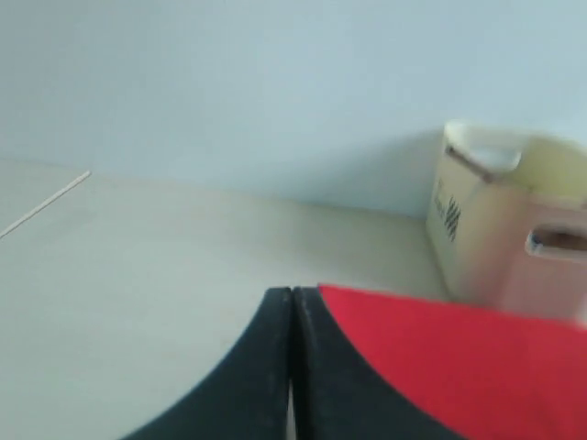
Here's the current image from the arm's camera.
Question: Estimate the real-world distance between the surface at (x=33, y=379) and the cream bin located at (x=500, y=237). Tell me briefly.
Answer: Looks like 0.425 meters.

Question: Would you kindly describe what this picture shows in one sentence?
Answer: The slightly blurry picture shows a pale surface with a flat red item and a cream container on the right, a thin white stick-like object on the left, and a dark gripper at the bottom.

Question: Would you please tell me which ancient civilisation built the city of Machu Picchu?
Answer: Machu Picchu was built by the Inca civilisation.

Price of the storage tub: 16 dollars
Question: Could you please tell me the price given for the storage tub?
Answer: 16 dollars

Question: What is the distance between the surface at (x=509, y=389) and the red cloth located at (x=432, y=358), measured point to point? Tell me briefly.
Answer: About 0.053 meters.

Question: Which has more distance from the camera: the surface at (x=33, y=379) or the cream bin located at (x=500, y=237)? Answer in a sentence.
Answer: The cream bin located at (x=500, y=237) sits farther back.

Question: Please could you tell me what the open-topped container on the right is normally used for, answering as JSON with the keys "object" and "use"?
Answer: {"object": "open-topped container", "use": "holding or storing things"}

Question: Pick the nearer of the red cloth located at (x=432, y=358) and the surface at (x=78, y=56). Answer in a sentence.
Answer: That's the red cloth located at (x=432, y=358).

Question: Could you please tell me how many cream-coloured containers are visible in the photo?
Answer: There is one cream-coloured container.

